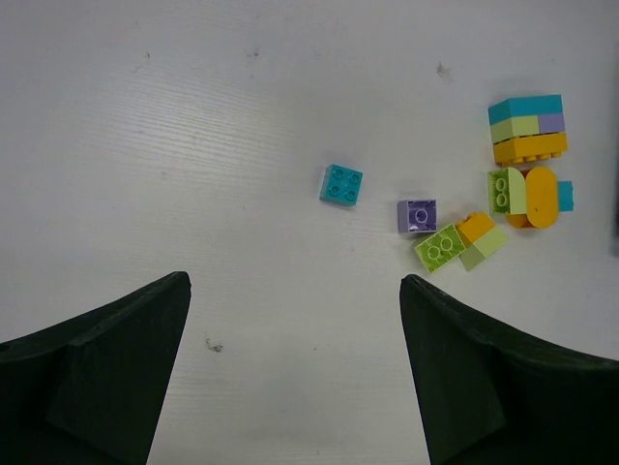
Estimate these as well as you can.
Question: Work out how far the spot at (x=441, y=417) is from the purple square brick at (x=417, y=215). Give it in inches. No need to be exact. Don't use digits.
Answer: eleven inches

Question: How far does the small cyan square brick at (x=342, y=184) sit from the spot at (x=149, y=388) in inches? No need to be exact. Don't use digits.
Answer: ten inches

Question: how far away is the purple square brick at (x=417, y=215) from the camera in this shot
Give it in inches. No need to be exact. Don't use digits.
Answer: fifteen inches

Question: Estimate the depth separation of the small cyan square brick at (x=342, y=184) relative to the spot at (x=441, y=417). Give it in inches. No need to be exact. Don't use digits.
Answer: ten inches

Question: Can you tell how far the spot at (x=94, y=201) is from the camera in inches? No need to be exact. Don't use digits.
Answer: thirteen inches

